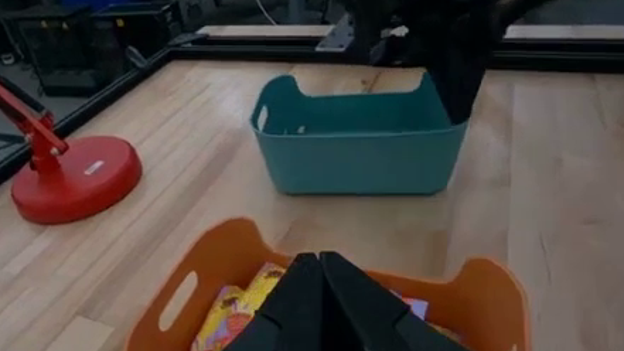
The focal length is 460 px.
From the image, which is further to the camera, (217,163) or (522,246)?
(217,163)

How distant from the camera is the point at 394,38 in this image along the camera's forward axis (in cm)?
46.0

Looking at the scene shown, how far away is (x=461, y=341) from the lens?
0.977 feet

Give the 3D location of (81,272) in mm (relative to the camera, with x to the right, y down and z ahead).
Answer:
(-215, 90, 404)

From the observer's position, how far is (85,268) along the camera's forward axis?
409 mm

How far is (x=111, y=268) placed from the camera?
407 mm

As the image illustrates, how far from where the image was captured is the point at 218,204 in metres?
0.47

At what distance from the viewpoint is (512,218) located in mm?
424

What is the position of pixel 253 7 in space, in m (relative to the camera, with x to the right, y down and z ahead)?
(-0.463, -1.314, 3.621)

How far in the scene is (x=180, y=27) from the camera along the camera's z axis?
2545mm

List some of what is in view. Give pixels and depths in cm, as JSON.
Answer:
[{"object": "orange bin", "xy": [464, 296], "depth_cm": 29.2}]

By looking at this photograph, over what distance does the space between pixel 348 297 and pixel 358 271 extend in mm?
14

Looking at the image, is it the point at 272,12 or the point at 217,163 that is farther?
the point at 272,12

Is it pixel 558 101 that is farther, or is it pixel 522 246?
pixel 558 101

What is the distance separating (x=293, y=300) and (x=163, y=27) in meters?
2.61

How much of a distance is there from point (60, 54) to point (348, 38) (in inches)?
107.12

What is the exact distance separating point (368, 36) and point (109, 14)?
7.255 feet

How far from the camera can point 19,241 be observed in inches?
17.62
